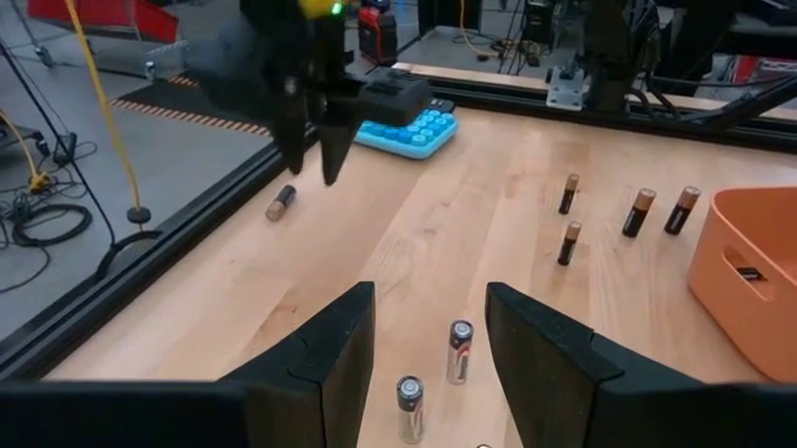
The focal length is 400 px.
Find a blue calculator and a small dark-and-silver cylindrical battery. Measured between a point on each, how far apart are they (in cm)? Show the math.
Blue calculator: at (414, 141), depth ≈ 49.3 cm
Small dark-and-silver cylindrical battery: at (690, 193), depth ≈ 36.9 cm
Offset in the image plane ≈ 26.3 cm
Depth offset = 49.3 - 36.9 = 12.4 cm
Total distance = √(offset in the image plane² + depth offset²) = √(26.3² + 12.4²) = 29.1 cm
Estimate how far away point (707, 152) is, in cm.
52.6
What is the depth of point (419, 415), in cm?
22.3
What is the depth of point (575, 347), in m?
0.067
